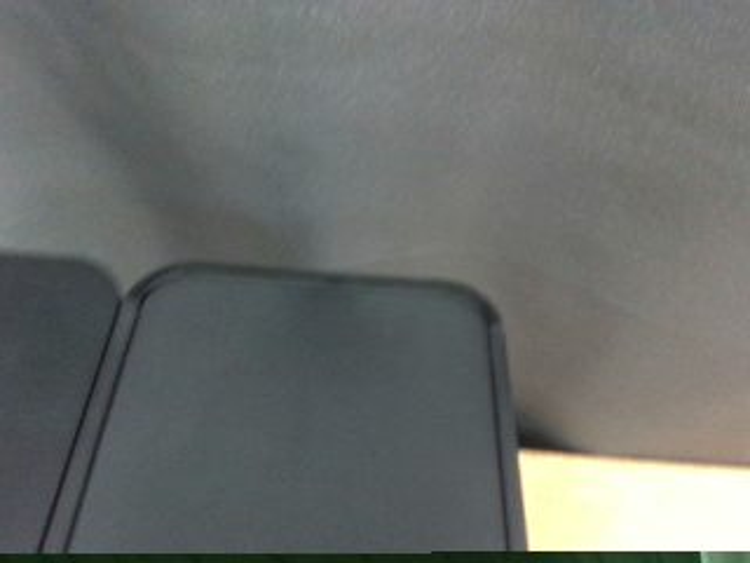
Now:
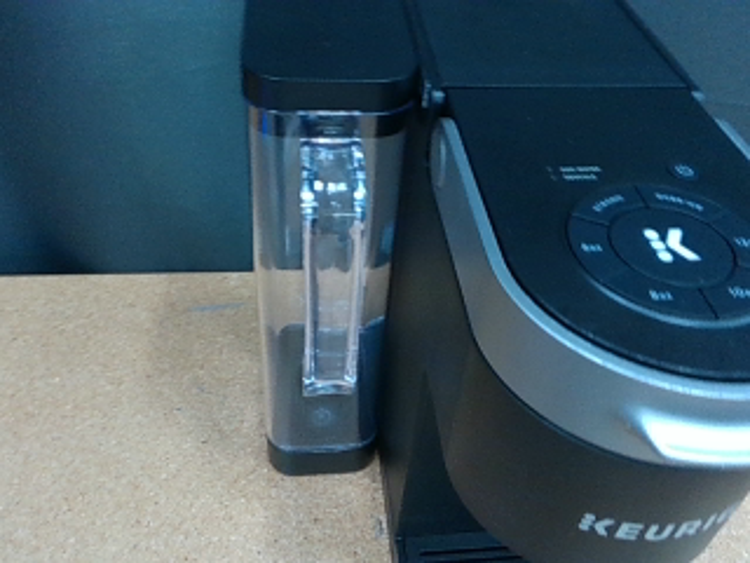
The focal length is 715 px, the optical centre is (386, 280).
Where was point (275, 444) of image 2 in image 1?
out of view
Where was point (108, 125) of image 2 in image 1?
out of view
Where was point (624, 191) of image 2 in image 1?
out of view
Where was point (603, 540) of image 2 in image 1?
out of view
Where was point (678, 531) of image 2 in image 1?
out of view
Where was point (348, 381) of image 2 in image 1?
out of view
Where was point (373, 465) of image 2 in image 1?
out of view
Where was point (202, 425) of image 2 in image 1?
out of view
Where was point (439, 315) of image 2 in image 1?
out of view
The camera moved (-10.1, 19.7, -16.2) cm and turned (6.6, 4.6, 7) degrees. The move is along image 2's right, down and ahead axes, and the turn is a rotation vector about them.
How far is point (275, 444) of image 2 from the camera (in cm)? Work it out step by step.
Same point in image 1: out of view, so can't triangulate
Depth by eye: about 48.8 cm
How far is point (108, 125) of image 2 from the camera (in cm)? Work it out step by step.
Same point in image 1: out of view, so can't triangulate
Depth by eye: about 55.4 cm
